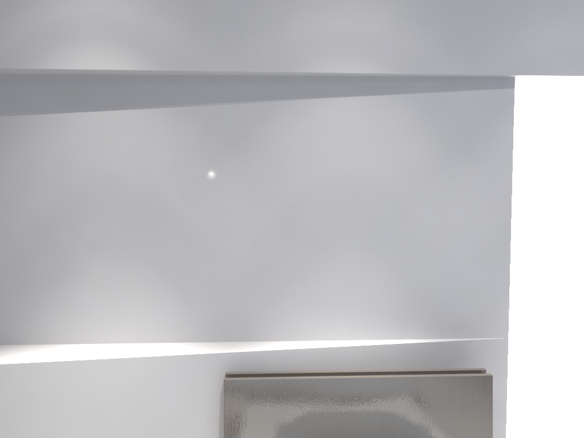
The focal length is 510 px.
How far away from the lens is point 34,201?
205 centimetres

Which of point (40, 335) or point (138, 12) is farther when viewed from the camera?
point (40, 335)

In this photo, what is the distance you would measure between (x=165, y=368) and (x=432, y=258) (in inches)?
46.0

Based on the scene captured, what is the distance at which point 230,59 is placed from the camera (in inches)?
77.9

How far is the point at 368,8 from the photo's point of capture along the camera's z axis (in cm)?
200

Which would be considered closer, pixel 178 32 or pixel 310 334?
pixel 178 32

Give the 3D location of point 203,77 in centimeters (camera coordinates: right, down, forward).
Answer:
(-36, -57, 205)

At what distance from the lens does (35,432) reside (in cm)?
189

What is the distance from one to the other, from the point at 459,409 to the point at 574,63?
1.47 metres

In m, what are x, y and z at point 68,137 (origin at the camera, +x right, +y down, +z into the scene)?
(-0.90, -0.33, 2.04)

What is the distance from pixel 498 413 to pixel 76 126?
214 cm

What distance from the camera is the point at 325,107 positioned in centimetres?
207

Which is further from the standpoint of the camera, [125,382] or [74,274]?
[74,274]

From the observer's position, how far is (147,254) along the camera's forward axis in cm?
208

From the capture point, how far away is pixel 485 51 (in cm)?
205

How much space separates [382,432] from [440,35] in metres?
1.57

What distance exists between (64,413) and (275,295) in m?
0.91

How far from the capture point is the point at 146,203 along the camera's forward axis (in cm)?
207

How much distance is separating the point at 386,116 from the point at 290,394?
1170 millimetres

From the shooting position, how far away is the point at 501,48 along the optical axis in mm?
2051

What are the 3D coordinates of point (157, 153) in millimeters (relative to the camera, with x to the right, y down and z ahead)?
(-549, -266, 2058)
